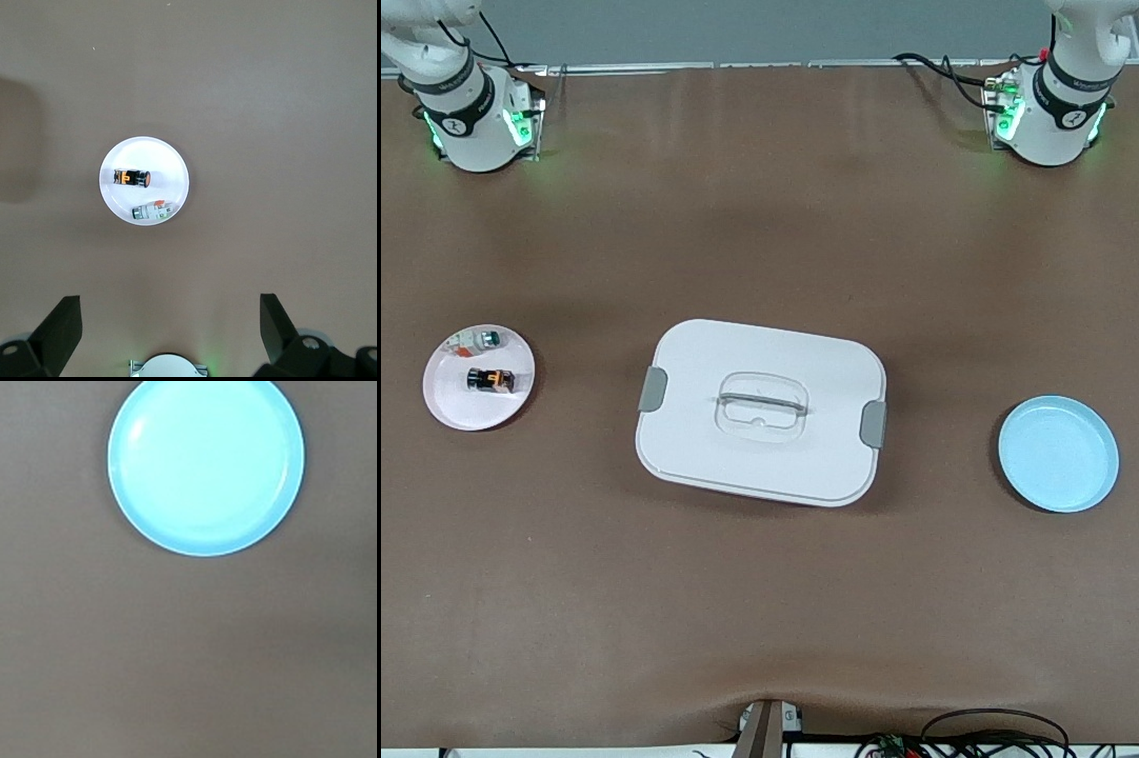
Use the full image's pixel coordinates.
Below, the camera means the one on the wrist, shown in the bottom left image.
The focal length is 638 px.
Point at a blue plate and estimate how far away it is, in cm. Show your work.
Pixel: (207, 458)
Endpoints: (107, 456), (305, 456)
Apparent size = 305 - 107 = 198 px
Real size: about 18.8 cm
Distance = focal length * real size / apparent size = 638 * 18.8 / 198 = 60.6 cm
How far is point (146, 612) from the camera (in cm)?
64.8
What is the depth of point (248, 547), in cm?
63.4
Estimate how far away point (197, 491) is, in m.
0.619
